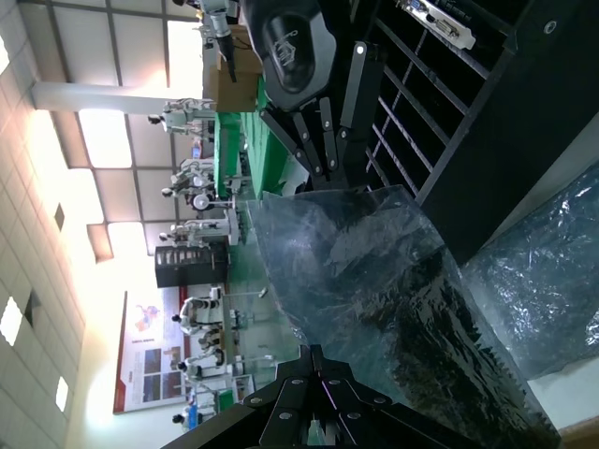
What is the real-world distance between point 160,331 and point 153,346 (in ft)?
1.144

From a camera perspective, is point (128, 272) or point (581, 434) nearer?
point (581, 434)

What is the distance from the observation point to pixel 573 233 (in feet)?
1.240

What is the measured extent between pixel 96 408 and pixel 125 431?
715 millimetres

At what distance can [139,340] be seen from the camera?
7.772 m

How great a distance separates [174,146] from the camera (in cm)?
707.9

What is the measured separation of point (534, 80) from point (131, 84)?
23.192 feet

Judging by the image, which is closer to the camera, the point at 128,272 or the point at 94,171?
the point at 94,171

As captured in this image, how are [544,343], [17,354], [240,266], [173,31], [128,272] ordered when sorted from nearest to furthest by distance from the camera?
1. [544,343]
2. [17,354]
3. [173,31]
4. [240,266]
5. [128,272]

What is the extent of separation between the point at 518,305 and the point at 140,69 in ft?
22.733

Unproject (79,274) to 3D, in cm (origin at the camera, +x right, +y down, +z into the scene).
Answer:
(-437.2, 104.0, 731.3)

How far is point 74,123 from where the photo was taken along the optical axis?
6.304m

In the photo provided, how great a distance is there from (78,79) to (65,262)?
10.583 feet

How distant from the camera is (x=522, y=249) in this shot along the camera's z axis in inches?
16.92

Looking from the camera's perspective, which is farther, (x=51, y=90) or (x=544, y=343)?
(x=51, y=90)

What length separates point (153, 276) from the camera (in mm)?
8681

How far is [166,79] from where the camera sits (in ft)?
20.801

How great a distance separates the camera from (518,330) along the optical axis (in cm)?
43.0

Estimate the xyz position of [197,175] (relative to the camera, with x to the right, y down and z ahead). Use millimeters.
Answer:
(-1640, -786, 6092)

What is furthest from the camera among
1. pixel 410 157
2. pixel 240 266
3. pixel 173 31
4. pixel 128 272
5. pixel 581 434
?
pixel 128 272

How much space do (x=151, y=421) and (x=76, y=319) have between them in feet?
7.994

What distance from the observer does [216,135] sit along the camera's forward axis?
14.959 feet

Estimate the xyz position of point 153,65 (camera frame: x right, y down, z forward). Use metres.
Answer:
(-2.416, -2.635, 6.123)
